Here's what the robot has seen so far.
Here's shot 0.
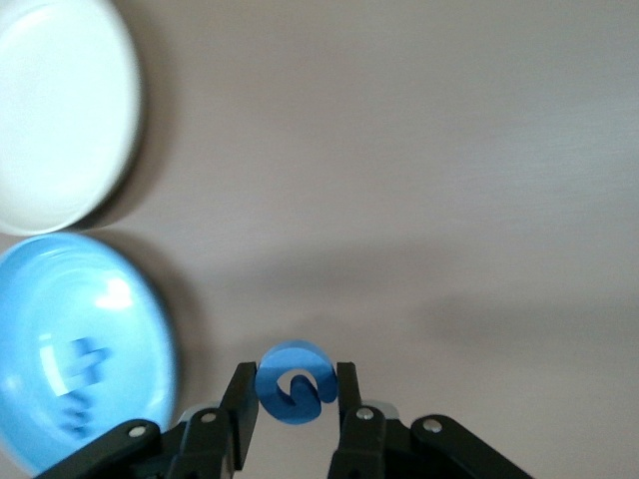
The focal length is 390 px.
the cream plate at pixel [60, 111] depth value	0.305 m
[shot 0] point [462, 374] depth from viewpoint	0.237 m
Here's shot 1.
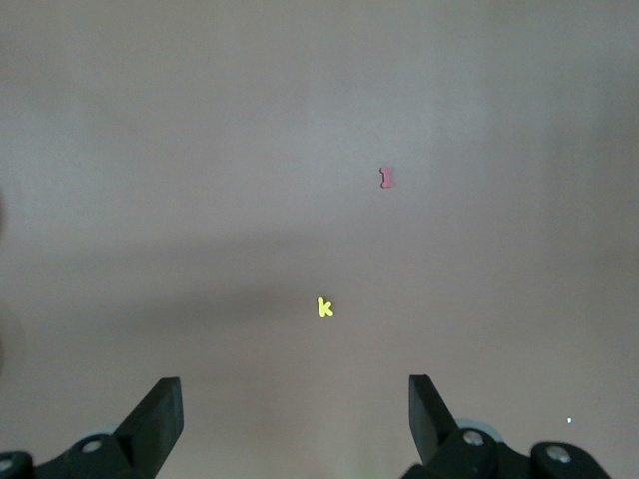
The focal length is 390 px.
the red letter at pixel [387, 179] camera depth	0.613 m
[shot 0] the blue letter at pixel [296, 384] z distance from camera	0.145 m
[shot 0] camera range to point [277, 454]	0.274 m
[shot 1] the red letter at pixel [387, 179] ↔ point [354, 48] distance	0.205 m
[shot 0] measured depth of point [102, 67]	0.291 m
